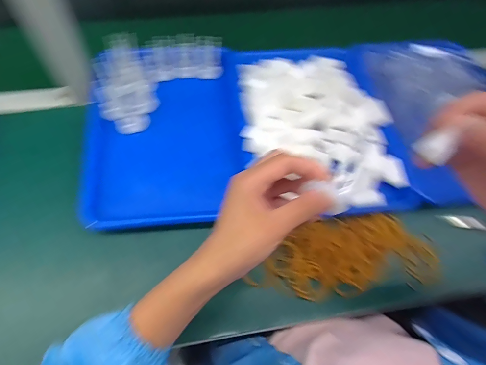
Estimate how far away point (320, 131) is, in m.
0.486
